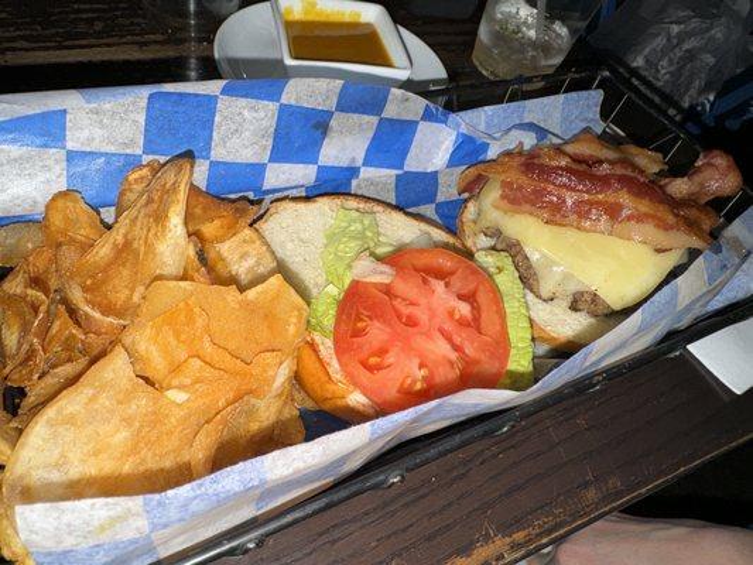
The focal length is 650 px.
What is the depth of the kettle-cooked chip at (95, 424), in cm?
18.5
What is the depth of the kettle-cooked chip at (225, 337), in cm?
20.1
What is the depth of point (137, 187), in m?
0.250
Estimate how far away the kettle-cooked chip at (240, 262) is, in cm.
25.1
